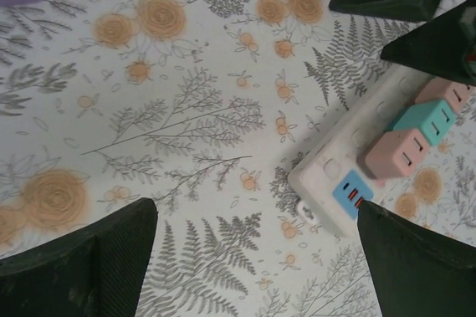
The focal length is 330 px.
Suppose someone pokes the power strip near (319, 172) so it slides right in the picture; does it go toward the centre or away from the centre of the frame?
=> away from the centre
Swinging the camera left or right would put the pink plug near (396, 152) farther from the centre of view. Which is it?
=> left
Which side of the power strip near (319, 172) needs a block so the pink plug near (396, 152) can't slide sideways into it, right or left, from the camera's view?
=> right
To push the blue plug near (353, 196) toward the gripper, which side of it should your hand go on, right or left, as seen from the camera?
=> right
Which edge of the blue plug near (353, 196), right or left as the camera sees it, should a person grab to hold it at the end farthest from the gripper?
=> right
